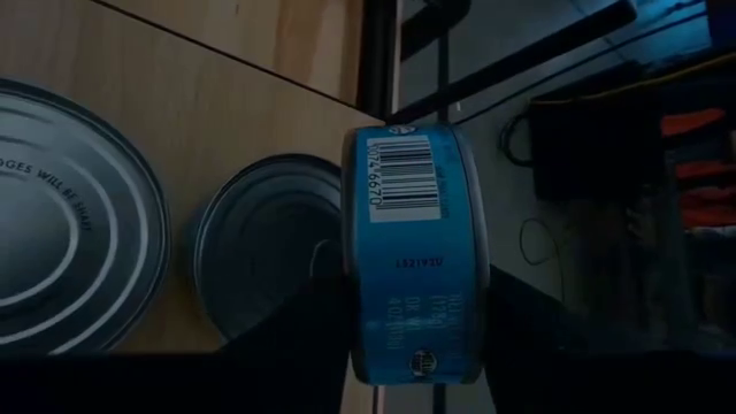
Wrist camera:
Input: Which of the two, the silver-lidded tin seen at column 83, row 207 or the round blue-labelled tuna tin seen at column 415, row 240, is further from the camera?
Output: the silver-lidded tin
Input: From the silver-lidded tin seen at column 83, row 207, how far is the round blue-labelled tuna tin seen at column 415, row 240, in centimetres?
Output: 10.3 cm
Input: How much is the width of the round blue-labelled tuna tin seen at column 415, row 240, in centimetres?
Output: 3.3 cm
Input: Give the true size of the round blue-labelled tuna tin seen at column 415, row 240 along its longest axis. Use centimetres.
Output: 6.5 cm
